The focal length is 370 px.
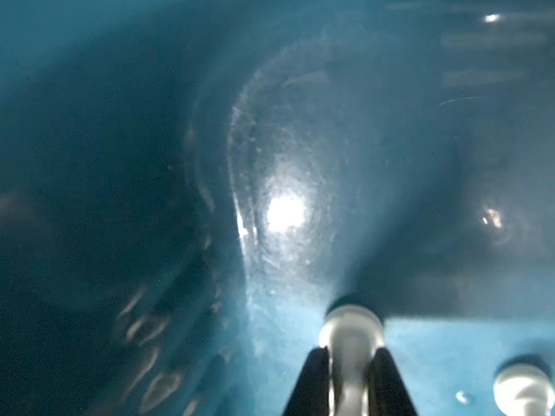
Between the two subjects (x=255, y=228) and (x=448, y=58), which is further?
(x=255, y=228)

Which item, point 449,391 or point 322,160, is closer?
point 322,160

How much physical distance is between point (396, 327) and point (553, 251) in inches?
1.83

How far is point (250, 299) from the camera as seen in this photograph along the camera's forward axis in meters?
0.114

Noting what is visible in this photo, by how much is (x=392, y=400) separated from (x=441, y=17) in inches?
2.83

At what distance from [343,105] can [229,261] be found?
5.1 cm

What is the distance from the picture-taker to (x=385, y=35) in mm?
69

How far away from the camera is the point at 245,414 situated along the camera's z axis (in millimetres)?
131

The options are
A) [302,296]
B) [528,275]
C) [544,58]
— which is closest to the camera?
[544,58]

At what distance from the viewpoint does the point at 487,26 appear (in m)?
0.063

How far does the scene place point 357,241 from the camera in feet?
0.316

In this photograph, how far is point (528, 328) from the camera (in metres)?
0.094

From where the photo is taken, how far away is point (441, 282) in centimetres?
9.5

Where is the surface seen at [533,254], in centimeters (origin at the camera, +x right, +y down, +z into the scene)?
(6.4, 1.1, 8.4)

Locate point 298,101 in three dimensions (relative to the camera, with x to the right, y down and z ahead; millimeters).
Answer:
(5, -23, 82)

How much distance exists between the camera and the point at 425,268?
0.310ft

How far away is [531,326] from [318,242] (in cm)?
6.2

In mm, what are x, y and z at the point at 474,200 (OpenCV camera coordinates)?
(47, -2, 82)

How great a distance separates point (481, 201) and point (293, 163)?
46mm

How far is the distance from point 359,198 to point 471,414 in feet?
0.256

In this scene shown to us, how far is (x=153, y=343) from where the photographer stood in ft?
0.310

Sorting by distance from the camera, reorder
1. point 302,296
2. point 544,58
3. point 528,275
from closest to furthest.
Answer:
1. point 544,58
2. point 528,275
3. point 302,296
